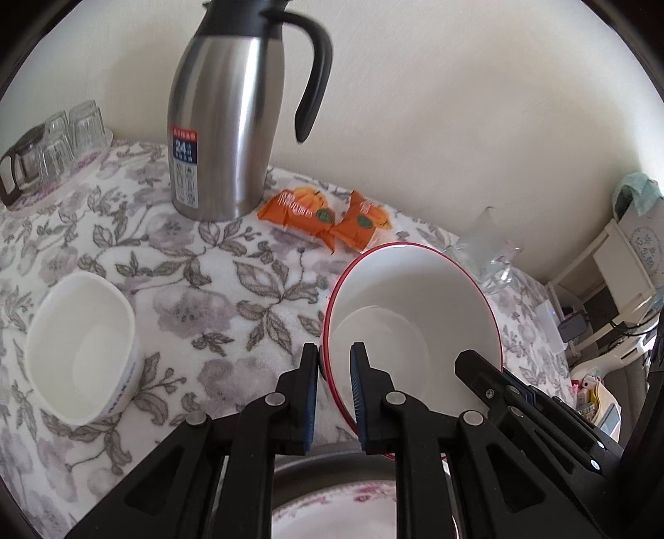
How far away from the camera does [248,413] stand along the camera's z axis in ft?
0.228

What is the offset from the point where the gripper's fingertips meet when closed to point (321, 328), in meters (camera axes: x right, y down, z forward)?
(-0.009, 0.007, 0.114)

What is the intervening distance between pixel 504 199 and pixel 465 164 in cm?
12.2

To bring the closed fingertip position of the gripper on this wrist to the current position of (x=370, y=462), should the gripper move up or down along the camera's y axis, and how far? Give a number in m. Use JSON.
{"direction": "down", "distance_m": 0.083}

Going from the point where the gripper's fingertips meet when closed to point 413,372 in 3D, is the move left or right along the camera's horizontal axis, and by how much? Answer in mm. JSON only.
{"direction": "right", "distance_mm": 59}

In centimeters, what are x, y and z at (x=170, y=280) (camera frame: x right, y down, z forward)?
(-15.8, -0.5, 21.5)

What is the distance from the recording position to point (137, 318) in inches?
7.18

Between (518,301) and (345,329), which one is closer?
(345,329)

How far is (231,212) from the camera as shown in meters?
0.276

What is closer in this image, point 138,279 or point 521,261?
point 138,279

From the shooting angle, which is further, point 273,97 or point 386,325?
point 273,97

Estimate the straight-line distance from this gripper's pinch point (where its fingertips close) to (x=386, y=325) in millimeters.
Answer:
57

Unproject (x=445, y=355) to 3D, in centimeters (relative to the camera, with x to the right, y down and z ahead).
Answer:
(8.0, 4.9, 16.0)

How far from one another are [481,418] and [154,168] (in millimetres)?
458

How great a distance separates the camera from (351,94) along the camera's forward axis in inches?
11.62

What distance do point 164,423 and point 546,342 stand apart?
61.2cm

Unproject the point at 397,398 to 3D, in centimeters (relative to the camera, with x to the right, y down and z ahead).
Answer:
(2.2, 3.8, 7.7)

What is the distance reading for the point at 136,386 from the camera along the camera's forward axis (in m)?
0.150

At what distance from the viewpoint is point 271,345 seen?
0.220 meters

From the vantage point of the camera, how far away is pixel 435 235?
40.8 centimetres

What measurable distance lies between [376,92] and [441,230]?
0.263 m

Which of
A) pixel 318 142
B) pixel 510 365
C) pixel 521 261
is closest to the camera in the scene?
pixel 510 365

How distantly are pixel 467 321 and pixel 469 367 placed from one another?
0.103 feet

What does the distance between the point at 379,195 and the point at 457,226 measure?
178mm

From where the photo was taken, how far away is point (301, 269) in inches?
10.60

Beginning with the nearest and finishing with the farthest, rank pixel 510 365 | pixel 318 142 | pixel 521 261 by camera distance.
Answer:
1. pixel 510 365
2. pixel 318 142
3. pixel 521 261

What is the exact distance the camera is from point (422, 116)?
308mm
